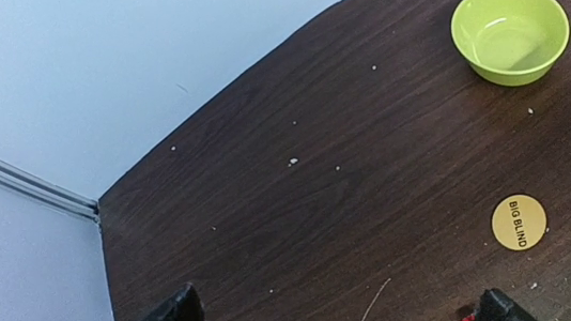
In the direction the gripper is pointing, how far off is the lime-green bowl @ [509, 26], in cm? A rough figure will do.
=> 29 centimeters
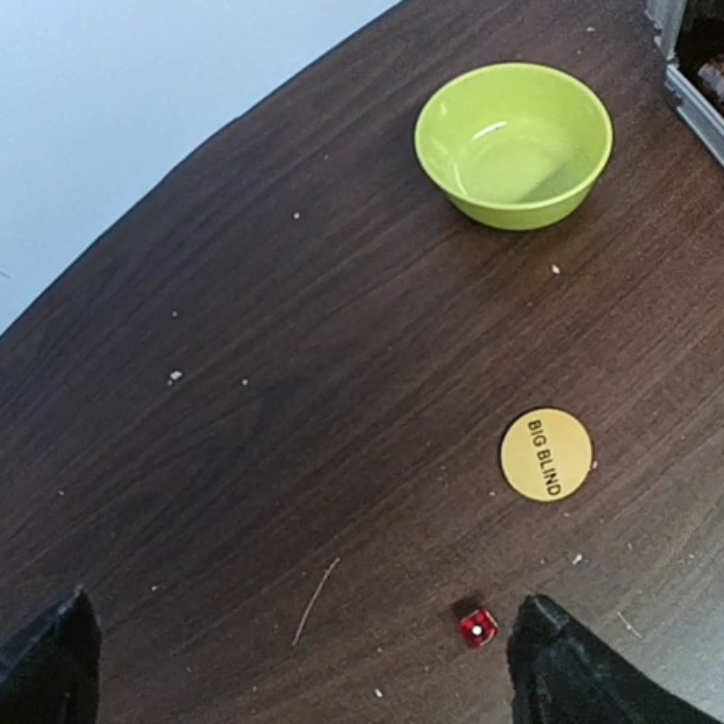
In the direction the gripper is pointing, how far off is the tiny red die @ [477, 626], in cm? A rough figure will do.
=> 9 centimeters
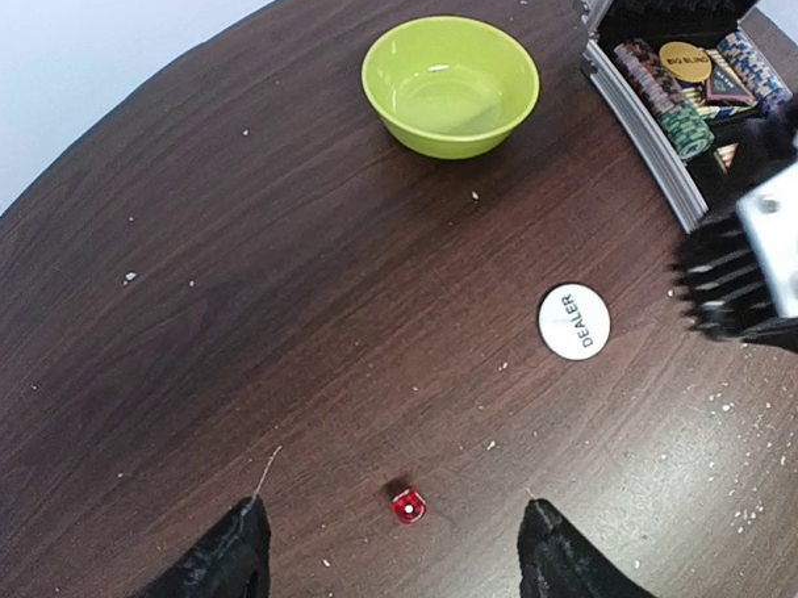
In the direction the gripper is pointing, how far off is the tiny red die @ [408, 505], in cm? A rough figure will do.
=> 10 centimeters
